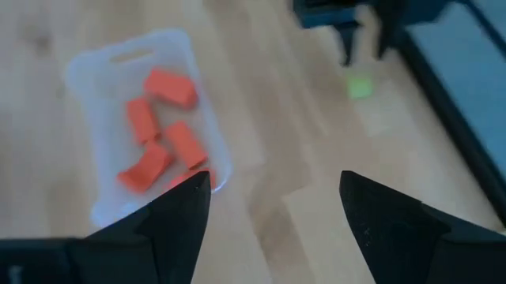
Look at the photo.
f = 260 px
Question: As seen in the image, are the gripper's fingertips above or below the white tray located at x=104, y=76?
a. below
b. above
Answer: a

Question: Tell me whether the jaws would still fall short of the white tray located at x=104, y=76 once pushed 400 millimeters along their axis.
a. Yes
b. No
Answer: b

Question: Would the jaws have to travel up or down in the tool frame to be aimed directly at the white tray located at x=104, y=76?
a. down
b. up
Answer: b

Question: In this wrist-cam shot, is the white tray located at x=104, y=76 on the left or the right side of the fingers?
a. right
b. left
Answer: b

